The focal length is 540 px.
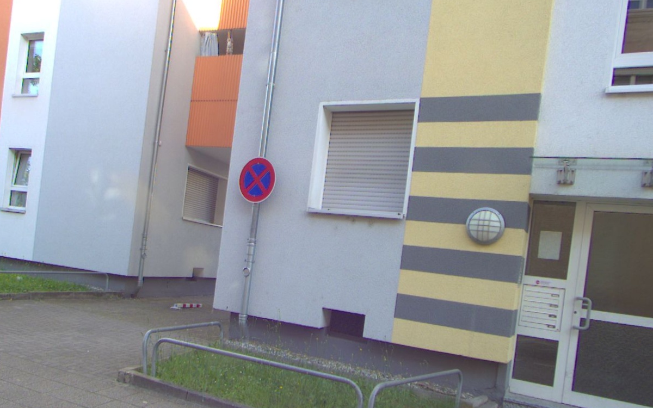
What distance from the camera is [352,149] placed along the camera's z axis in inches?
283

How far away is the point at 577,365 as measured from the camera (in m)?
5.94

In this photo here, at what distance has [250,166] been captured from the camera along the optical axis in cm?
722

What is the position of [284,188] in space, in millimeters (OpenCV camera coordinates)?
(-562, -194, 7132)

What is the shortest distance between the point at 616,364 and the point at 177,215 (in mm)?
9838

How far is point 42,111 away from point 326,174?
8.94 meters

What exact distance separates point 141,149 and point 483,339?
8.46m

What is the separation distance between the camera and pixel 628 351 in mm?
5797

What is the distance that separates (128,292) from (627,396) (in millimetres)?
9531

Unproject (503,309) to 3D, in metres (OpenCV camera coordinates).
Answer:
(1.88, 1.10, 5.94)

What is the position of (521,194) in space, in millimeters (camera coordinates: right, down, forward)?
(2045, -76, 6045)

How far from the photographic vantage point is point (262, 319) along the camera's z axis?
7234mm

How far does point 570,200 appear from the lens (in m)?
6.23

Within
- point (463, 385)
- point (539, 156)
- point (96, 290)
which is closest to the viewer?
point (463, 385)

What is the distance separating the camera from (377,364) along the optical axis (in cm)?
651

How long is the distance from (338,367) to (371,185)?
2245 millimetres

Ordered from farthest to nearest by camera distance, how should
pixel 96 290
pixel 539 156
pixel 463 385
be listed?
pixel 96 290 → pixel 539 156 → pixel 463 385

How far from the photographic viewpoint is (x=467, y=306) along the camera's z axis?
6.04 metres

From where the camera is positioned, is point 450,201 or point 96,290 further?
point 96,290

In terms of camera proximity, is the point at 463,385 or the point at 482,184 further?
the point at 482,184

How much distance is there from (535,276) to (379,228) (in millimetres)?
1789

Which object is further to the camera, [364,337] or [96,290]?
[96,290]

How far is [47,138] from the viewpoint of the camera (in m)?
12.5
